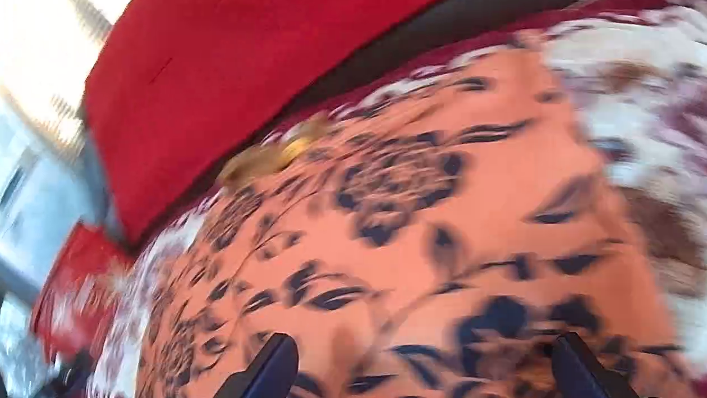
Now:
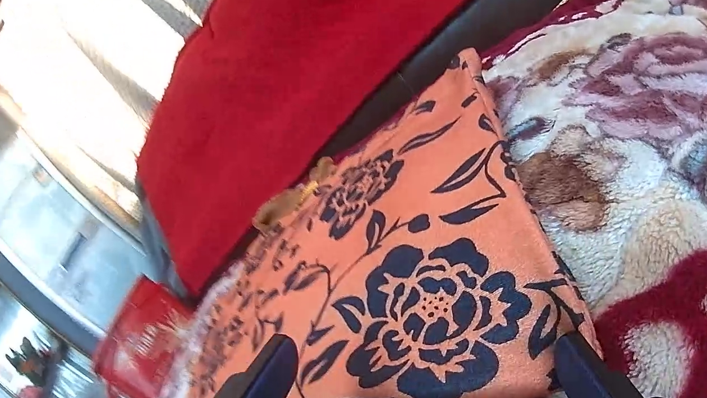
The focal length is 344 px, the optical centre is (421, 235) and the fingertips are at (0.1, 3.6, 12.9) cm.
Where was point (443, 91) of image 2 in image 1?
[500, 71]
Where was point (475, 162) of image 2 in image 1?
[578, 189]
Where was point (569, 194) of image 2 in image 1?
[665, 249]
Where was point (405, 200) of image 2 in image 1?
[487, 222]
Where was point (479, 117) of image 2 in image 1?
[567, 125]
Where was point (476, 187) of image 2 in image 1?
[587, 226]
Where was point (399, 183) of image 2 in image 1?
[469, 191]
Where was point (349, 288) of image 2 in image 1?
[420, 333]
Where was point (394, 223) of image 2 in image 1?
[478, 254]
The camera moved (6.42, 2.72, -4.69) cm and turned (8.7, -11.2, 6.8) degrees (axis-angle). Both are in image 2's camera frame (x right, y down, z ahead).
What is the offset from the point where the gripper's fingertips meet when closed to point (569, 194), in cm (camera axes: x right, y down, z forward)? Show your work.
Match in image 1: (665, 249)
Lens distortion: too large to triangulate
Depth by eye ≈ 14.5 cm
Right of the camera ≈ 6.7 cm
Down from the camera ≈ -1.9 cm
Offset = (right, down, depth) - fingertips = (6.7, -1.9, 14.5) - (0.1, 3.6, 12.9) = (6.6, -5.5, 1.6) cm
Would the fingertips close on that exact spot? no
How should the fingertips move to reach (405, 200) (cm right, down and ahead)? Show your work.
Match in image 1: (487, 222)
Lens distortion: small
Corrected for the turn = (487, 222) rotated by (-8.7, 11.2, -6.8) degrees = (562, 263)
Disparity in x = 562 - 405 = 157 px
Pixels from centre = 562 - 421 = 141 px
Depth = (focal length · move right - pixels from centre · move ahead) / disparity = (344 · 6.42 - 141 · (-4.69)) / 157 = (2208.48 - (-661.29)) / 157 = 2869.77 / 157 = 18.3 cm
Right of the camera = (x - centre x) · depth / focal length = (405 - 421) · 18.3 / 344 = -0.9 cm
Down from the camera = (y - centre y) · depth / focal length = (200 - 235) · 18.3 / 344 = -1.9 cm
Offset = (right, down, depth) - fingertips = (-0.9, -1.9, 18.3) - (0.1, 3.6, 12.9) = (-1.0, -5.5, 5.4) cm
Would the fingertips close on that exact spot? no
